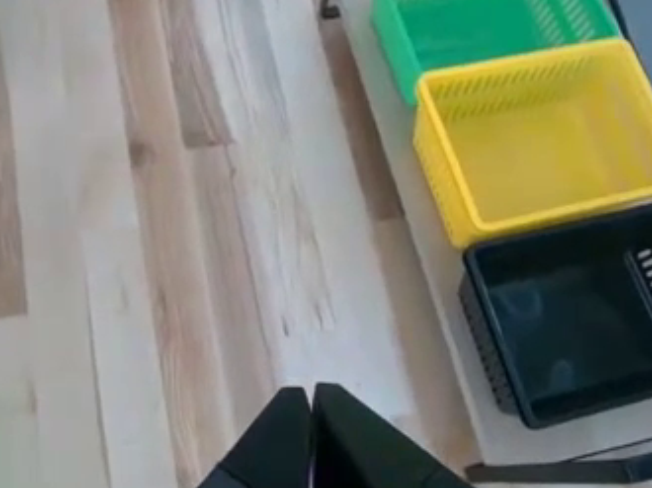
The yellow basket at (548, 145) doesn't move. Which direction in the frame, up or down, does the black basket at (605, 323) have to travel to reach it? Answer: up
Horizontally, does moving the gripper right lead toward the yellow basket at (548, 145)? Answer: yes
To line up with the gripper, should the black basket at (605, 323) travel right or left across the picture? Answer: left
